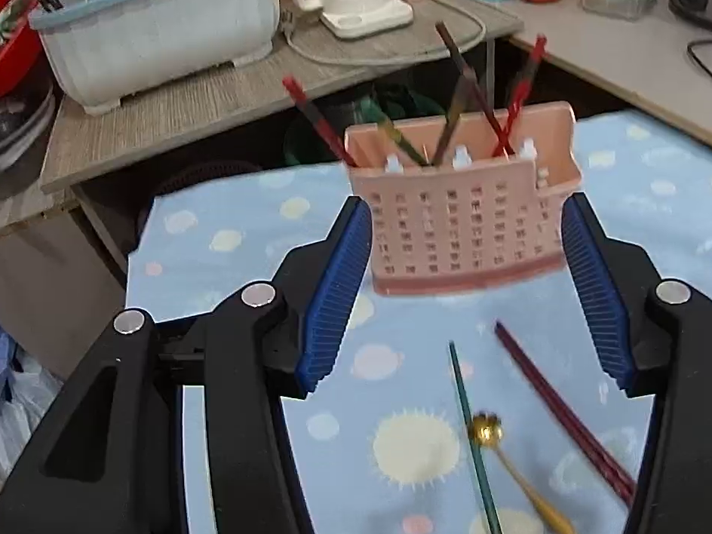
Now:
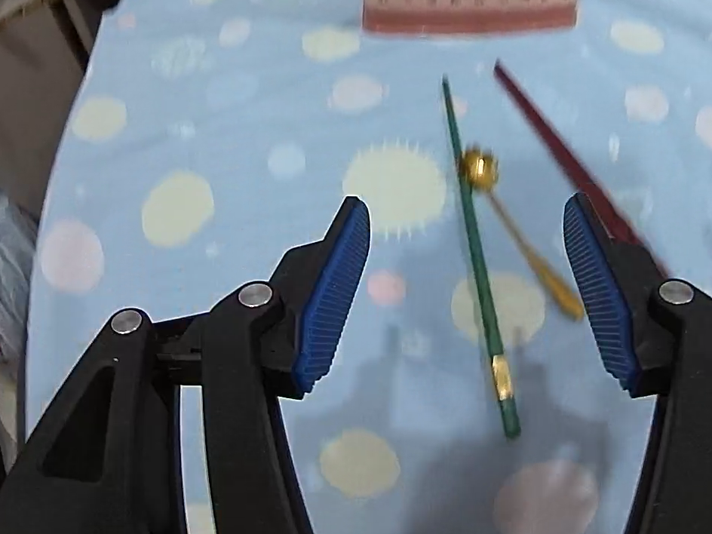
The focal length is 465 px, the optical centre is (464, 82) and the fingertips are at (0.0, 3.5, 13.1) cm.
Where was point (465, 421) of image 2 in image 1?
out of view
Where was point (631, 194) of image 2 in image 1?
[616, 434]
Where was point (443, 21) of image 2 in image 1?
[446, 283]
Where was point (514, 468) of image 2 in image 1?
out of view
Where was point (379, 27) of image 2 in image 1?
[389, 291]
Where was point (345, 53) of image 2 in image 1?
[362, 319]
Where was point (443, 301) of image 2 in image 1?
out of view
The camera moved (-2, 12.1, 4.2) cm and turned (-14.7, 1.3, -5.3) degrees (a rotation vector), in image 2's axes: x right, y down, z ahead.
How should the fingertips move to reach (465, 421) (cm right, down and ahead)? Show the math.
Match in image 1: out of view, so can't triangulate
Estimated depth ≈ 17.1 cm
Right of the camera ≈ 0.1 cm
Down from the camera ≈ 15.5 cm
From the fingertips = (right, down, depth) − fingertips = (0.1, 15.5, 17.1) − (0.0, 3.5, 13.1) = (0.1, 12.0, 4.0) cm
Between the fingers? no
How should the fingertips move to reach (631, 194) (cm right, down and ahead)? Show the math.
Match in image 1: (616, 434)
Lens distortion: too large to triangulate
Estimated depth ≈ 27.1 cm
Right of the camera ≈ 10.5 cm
Down from the camera ≈ 7.0 cm
From the fingertips = (right, down, depth) − fingertips = (10.5, 7.0, 27.1) − (0.0, 3.5, 13.1) = (10.5, 3.5, 14.0) cm
Between the fingers? no
